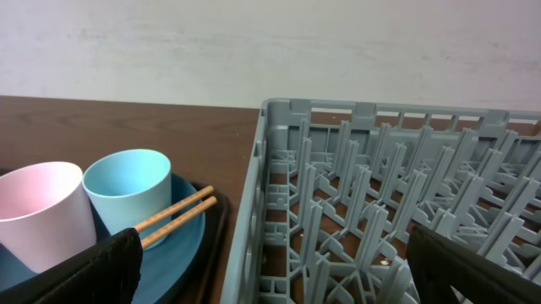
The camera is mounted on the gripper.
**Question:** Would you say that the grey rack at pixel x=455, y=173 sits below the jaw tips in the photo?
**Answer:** no

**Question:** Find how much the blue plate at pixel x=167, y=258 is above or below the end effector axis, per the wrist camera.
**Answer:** down by 5.6 in

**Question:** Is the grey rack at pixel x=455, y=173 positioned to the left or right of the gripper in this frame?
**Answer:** right

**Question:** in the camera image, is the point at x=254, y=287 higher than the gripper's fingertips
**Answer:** no

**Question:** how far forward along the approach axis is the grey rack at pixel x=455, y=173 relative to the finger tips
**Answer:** 10.3 in

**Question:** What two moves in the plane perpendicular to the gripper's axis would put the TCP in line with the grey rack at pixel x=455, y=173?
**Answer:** right by 10.2 in and down by 4.6 in

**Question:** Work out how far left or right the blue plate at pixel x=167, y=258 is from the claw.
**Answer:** left by 4.0 in

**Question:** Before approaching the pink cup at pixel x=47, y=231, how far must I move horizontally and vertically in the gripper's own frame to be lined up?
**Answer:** left by 7.1 in and down by 3.2 in

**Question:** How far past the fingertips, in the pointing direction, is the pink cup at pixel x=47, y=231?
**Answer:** 4.0 in

